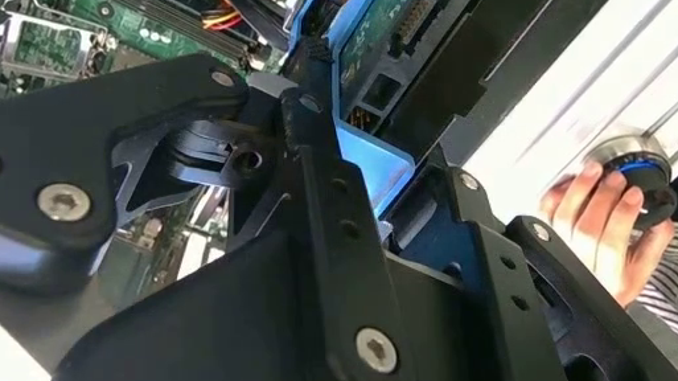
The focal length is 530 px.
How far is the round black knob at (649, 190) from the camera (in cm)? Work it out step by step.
Actual span ≈ 5.9 cm
Edges: (629, 153), (664, 218)
Span in the image = √((664 − 629)² + (218 − 153)²) = 74 px
Distance from the camera = focal length × actual span / span in the image = 530 × 5.9 / 74 = 42.3 cm
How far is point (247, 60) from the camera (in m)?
0.373
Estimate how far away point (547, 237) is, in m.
0.117
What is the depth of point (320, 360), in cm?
6.0
